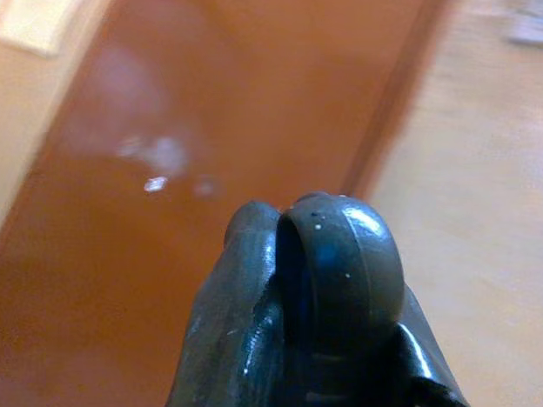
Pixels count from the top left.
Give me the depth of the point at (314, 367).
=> Maybe 59mm.
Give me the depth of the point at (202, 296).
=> Maybe 65mm.
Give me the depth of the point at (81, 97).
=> Maybe 849mm.
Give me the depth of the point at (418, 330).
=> Maybe 62mm.
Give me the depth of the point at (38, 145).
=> Maybe 907mm.
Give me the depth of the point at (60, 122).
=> Maybe 856mm.
